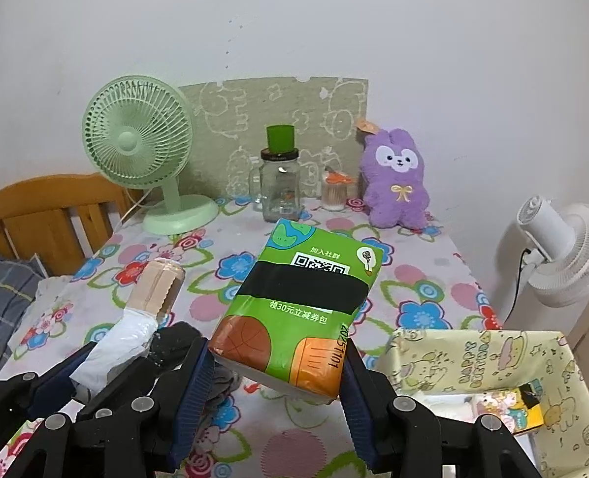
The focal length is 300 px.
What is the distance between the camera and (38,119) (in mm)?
597

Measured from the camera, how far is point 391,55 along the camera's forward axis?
543mm

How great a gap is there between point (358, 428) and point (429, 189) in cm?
70.8

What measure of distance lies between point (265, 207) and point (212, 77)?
32.2cm

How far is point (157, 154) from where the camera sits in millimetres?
456

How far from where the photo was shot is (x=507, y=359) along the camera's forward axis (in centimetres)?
21.5

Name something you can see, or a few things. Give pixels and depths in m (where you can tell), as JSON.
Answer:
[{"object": "green tissue pack", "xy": [300, 311], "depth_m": 0.107}, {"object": "yellow fabric basket", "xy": [571, 366]}]

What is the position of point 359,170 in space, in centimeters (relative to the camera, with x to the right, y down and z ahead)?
(14.9, -15.9, 67.8)

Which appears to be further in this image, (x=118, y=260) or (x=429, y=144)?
(x=429, y=144)

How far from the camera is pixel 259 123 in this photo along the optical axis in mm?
638

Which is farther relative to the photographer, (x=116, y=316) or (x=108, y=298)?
(x=108, y=298)

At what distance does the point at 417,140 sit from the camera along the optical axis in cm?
63.1

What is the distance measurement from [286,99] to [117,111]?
34.8cm

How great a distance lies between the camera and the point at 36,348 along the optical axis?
29.6cm

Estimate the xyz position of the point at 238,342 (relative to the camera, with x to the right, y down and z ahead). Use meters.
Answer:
(-0.020, 0.037, 0.102)

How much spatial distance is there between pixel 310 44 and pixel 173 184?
0.41 m

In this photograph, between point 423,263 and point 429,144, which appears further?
point 429,144

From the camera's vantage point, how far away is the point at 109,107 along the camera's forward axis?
0.40 metres
